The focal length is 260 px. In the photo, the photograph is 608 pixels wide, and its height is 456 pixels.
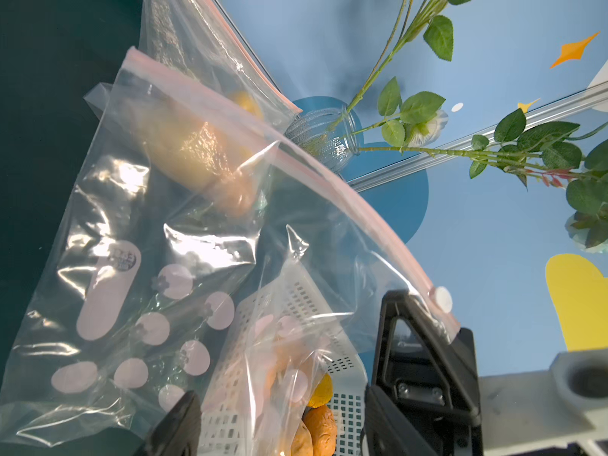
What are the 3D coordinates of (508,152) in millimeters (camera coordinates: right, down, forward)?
(272, -94, 373)

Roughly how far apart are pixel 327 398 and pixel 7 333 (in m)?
0.405

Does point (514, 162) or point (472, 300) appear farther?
point (472, 300)

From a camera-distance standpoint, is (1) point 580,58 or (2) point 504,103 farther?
(2) point 504,103

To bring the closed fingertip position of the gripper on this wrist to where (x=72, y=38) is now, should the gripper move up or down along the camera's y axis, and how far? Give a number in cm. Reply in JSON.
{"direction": "up", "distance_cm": 21.8}

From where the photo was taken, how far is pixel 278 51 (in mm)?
450

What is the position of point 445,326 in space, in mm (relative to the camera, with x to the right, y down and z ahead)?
(85, 57, 160)

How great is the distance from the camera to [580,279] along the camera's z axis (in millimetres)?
661

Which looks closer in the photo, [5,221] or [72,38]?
[5,221]

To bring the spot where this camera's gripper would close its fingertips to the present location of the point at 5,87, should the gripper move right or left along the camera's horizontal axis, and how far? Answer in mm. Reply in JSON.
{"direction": "left", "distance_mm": 211}

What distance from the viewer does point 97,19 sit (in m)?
0.254

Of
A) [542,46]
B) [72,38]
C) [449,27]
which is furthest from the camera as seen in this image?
[542,46]

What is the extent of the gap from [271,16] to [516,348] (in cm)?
84.9

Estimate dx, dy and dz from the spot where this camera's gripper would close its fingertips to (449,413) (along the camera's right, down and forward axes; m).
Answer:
(0.092, 0.045, 0.059)

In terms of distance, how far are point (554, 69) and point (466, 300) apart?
0.515 meters

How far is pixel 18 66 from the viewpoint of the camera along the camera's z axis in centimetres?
18.5

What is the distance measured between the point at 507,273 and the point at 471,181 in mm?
250

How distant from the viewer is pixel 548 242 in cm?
69.5

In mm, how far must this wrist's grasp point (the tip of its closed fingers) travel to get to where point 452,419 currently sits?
122

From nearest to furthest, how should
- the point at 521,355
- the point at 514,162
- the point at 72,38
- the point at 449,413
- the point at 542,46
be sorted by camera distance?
the point at 449,413 < the point at 72,38 < the point at 514,162 < the point at 542,46 < the point at 521,355

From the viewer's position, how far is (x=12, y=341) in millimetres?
145

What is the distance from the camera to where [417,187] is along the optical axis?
0.819 m

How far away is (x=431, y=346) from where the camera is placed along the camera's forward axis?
152 mm

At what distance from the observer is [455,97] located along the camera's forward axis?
0.631 metres

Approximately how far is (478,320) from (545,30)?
585mm

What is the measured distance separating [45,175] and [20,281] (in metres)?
0.077

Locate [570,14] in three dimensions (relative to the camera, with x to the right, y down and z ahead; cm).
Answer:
(45.2, -34.2, 50.2)
